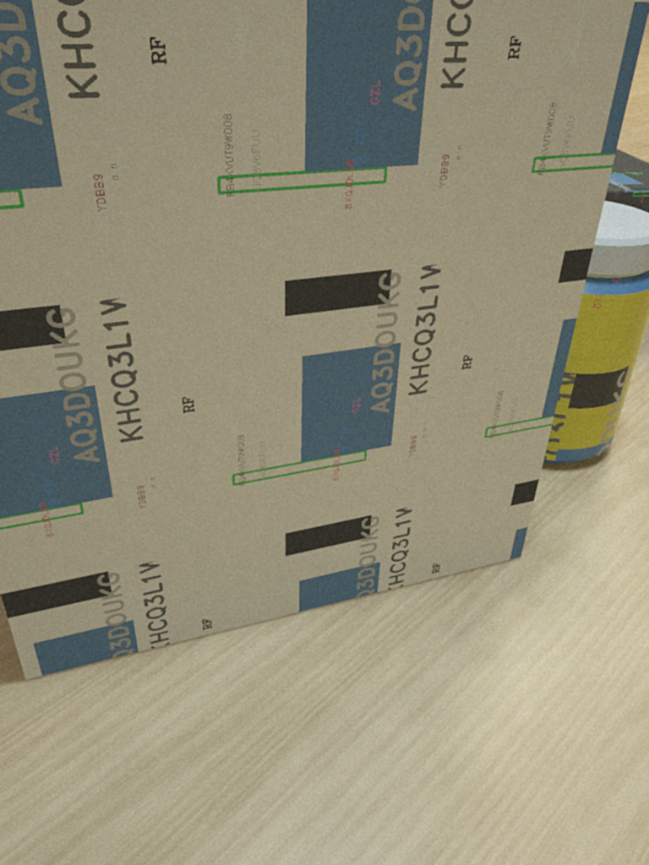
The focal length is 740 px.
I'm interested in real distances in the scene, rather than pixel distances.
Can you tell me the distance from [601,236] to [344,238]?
0.13 metres

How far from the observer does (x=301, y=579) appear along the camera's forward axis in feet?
0.79

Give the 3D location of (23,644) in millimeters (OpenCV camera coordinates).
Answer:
(-88, 62, 216)

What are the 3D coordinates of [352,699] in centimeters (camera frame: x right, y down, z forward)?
(0.9, 8.1, 22.2)

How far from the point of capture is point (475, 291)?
0.20 meters

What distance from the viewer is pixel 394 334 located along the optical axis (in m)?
0.20

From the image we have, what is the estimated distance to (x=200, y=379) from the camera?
0.621 ft

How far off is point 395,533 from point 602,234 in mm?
137

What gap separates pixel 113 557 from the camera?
21.0 centimetres

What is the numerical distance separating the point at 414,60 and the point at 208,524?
133 mm

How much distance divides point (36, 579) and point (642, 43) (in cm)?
232.9

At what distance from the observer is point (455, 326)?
8.20 inches

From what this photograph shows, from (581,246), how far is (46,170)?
142 mm

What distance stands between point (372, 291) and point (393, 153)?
3.5cm

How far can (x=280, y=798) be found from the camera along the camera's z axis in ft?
0.64

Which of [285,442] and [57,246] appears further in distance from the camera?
[285,442]

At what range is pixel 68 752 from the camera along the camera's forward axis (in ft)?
0.67

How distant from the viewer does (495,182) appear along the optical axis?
0.618 ft

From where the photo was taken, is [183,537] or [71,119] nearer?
[71,119]

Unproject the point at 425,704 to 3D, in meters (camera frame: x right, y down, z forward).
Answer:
(0.030, 0.082, 0.221)
